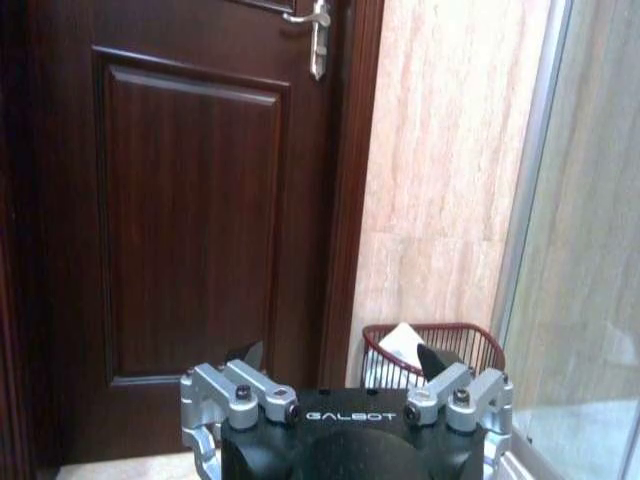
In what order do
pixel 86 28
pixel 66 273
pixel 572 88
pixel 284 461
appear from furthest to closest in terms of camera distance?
pixel 572 88
pixel 66 273
pixel 86 28
pixel 284 461

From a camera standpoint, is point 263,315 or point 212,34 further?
point 263,315

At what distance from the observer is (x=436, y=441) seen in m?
0.124

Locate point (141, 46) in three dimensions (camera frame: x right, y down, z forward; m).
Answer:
(-0.438, -0.354, 0.761)

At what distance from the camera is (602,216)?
2.610 ft

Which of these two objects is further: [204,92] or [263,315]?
[263,315]

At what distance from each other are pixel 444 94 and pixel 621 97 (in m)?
0.398

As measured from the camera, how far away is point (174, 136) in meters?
0.817

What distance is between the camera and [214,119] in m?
0.833

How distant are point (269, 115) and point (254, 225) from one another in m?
0.229

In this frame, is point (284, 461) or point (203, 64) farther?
point (203, 64)

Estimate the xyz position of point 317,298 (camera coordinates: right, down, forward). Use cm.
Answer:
(-2.7, 11.6, 95.6)

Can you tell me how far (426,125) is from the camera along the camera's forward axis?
2.897 ft

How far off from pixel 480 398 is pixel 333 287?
0.754m

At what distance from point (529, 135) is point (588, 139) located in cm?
15.0

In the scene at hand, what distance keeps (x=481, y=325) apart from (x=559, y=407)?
0.254m

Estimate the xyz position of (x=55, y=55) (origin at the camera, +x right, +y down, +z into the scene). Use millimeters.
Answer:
(-608, -320, 720)

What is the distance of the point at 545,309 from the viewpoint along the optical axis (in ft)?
3.001

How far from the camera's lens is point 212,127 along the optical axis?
2.741ft

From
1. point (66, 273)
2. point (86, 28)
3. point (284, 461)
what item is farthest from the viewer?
point (66, 273)

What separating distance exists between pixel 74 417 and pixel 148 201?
0.506m

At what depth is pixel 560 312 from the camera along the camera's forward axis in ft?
2.874

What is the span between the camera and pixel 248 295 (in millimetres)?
953
